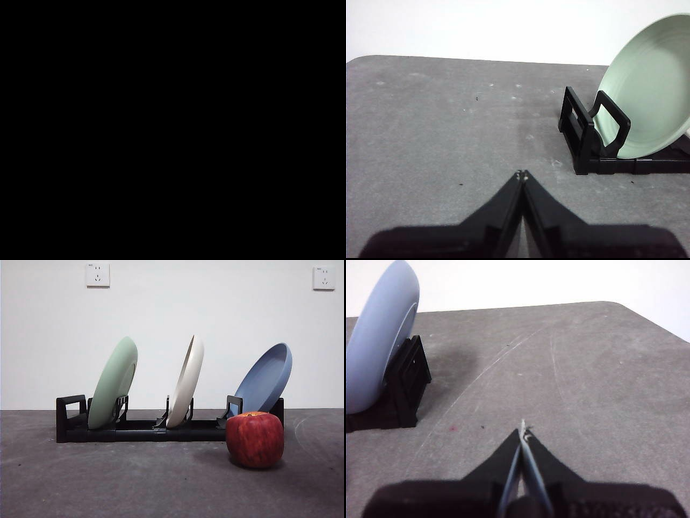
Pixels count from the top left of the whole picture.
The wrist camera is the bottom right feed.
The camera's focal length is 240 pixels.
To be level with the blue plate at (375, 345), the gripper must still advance 117 millimetres.
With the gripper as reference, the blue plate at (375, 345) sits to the left.
